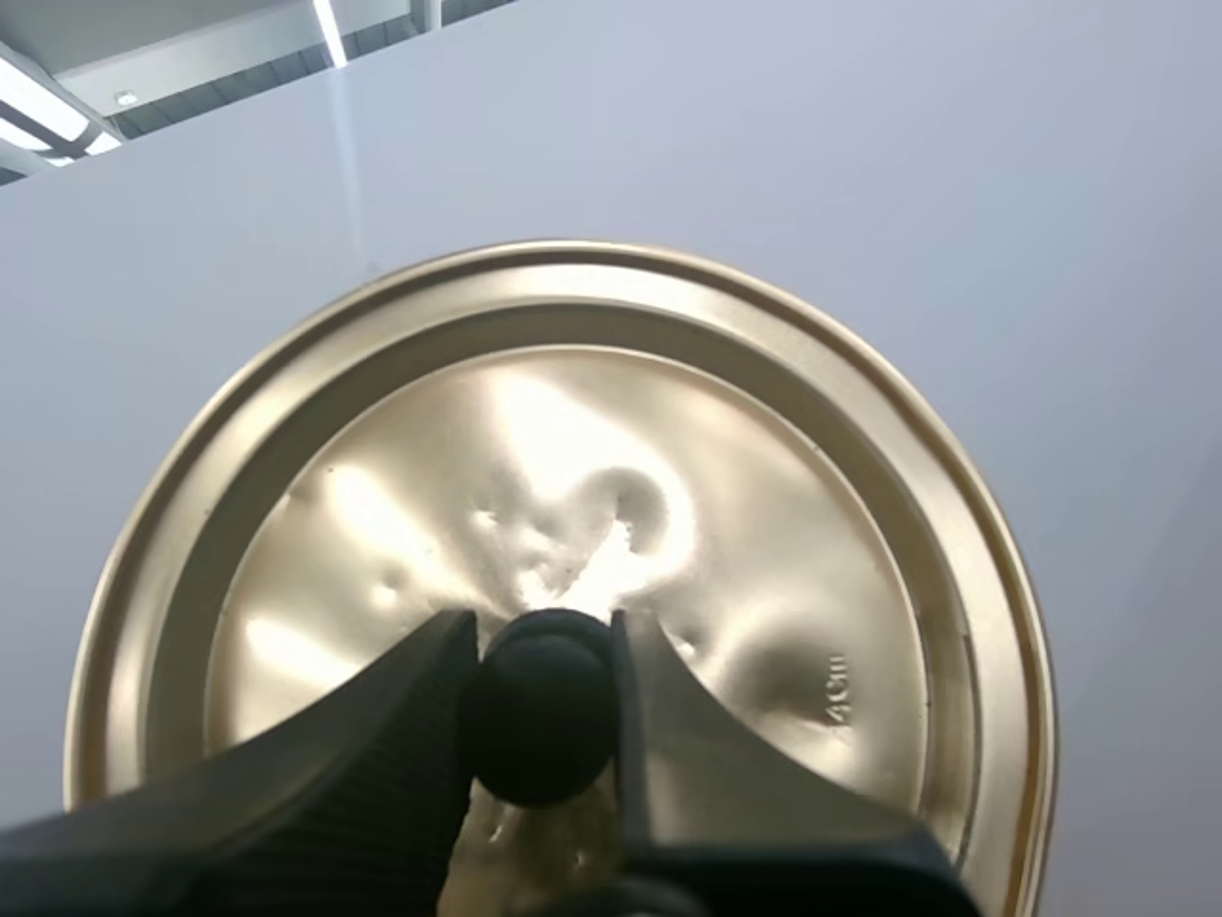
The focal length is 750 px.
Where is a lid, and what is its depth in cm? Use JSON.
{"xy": [506, 430], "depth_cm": 15.6}
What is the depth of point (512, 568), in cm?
14.8
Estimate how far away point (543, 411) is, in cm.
15.6
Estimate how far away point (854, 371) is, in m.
0.149
